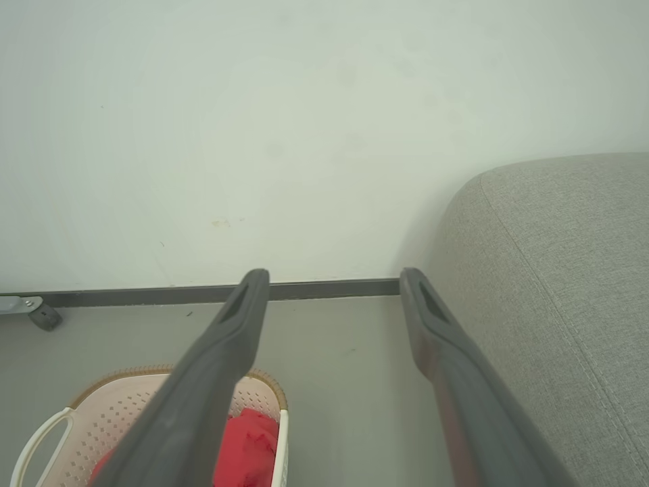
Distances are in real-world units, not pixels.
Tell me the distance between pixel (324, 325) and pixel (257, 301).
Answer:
The estimated distance from pixel (257, 301) to pixel (324, 325) is 57.0 centimeters.
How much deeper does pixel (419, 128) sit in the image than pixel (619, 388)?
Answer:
From the camera, pixel (419, 128) is more distant than pixel (619, 388) by 28.3 centimeters.
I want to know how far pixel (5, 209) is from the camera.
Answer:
The range from the camera to pixel (5, 209) is 61.4 centimeters.
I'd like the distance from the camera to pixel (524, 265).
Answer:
The scene depth at pixel (524, 265) is 29.4 centimeters.
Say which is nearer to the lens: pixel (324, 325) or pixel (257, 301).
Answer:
Depth-wise, of pixel (324, 325) and pixel (257, 301), the nearer is pixel (257, 301).
